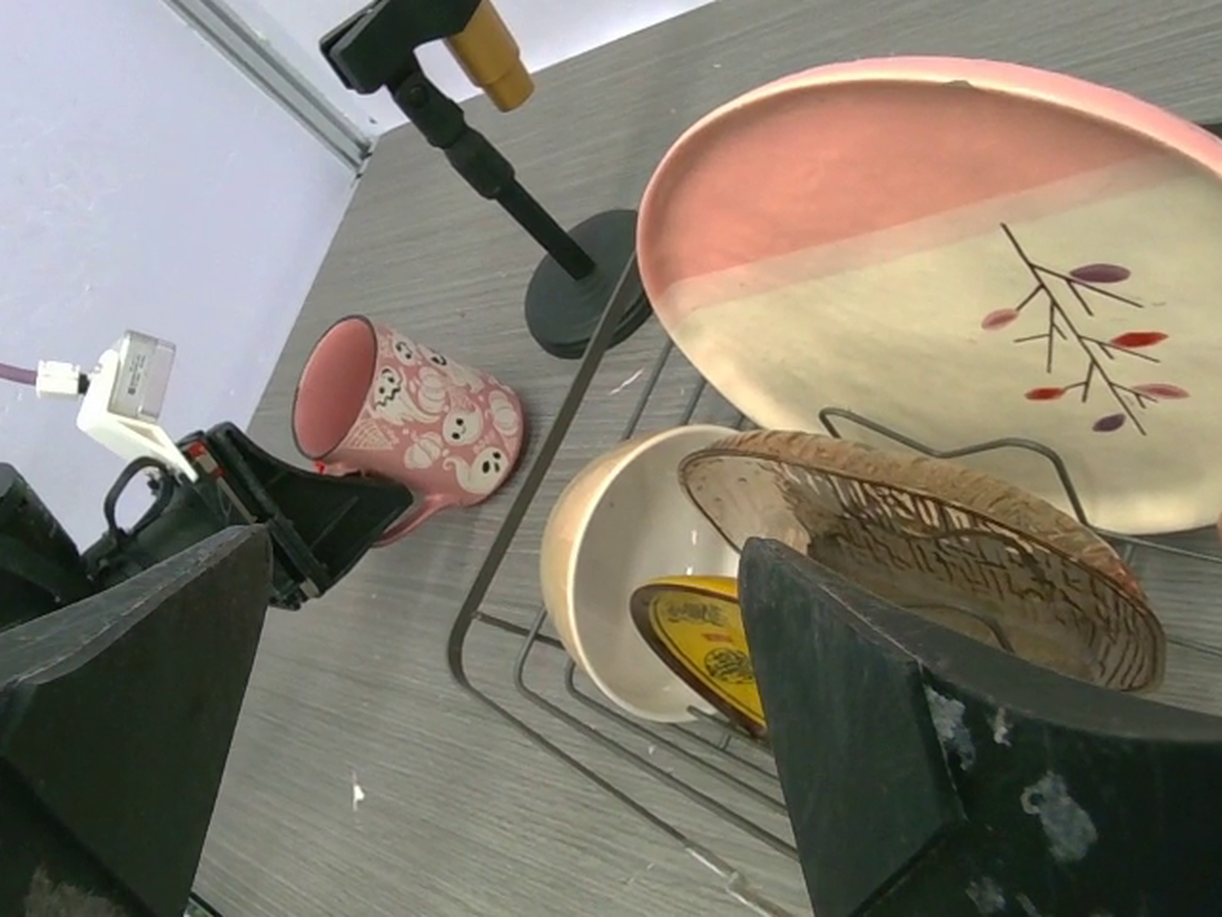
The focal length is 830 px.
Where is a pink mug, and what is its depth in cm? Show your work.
Location: (405, 419)
Opposite edges: (296, 395), (494, 490)
Size in the image = sqrt((494 - 296)**2 + (490 - 395)**2) = 220 px
Real size ~ 13.3 cm
Depth = focal length * real size / size in the image = 830 * 13.3 / 220 = 50.2 cm
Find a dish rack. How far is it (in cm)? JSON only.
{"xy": [697, 755], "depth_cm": 37.1}
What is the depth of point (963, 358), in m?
0.27
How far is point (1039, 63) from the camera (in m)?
0.42
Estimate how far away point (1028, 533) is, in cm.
20.3
